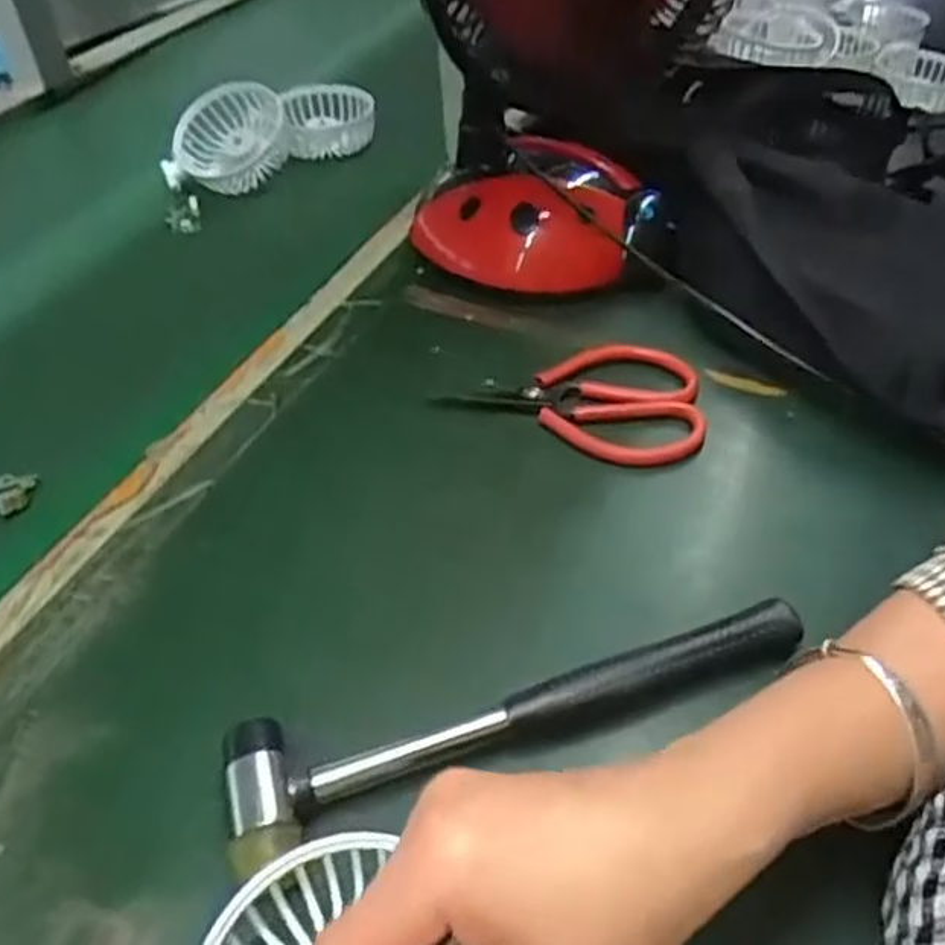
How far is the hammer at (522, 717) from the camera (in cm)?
37.2
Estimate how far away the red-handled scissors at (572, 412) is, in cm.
50.8
